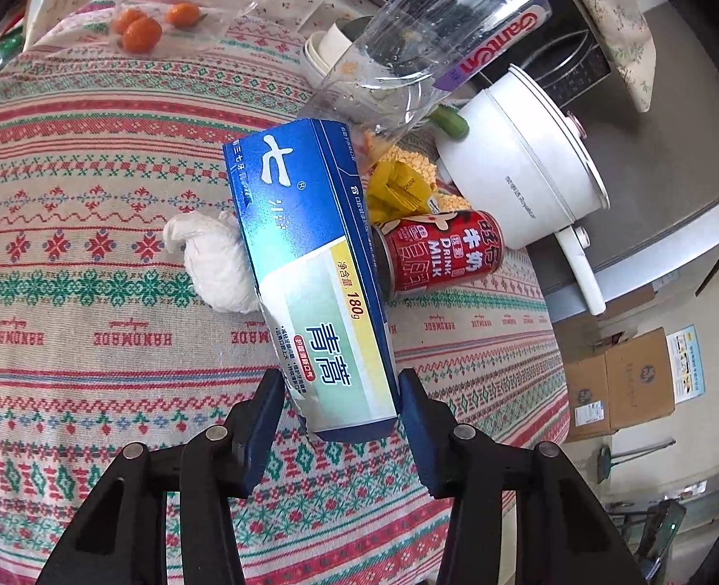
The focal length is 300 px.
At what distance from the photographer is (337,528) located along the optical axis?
124 millimetres

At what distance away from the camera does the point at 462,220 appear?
176 millimetres

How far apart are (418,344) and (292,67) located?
1.054 feet

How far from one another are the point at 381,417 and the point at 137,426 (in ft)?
0.346

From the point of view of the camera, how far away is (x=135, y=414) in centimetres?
9.2

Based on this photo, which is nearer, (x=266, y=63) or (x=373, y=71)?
(x=373, y=71)

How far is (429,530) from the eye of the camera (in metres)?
0.152

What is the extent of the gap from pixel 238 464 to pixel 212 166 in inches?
6.73

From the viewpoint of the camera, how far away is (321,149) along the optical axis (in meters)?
0.090

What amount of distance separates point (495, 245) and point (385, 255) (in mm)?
77

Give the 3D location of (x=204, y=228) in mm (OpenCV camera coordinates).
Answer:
(-64, -27, 109)

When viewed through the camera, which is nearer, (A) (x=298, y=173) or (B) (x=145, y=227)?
(A) (x=298, y=173)

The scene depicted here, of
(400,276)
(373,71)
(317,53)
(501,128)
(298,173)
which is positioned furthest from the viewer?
(501,128)

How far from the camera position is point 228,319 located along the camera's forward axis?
136 millimetres

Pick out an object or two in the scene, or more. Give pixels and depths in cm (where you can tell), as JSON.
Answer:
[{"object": "toothpaste box", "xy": [311, 275], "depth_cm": 9.7}, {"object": "tablecloth", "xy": [88, 217]}]

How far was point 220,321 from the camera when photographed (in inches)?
5.22

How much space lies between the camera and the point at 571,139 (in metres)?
0.218

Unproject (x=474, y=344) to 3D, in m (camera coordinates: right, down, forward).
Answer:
(0.106, 0.047, 0.253)
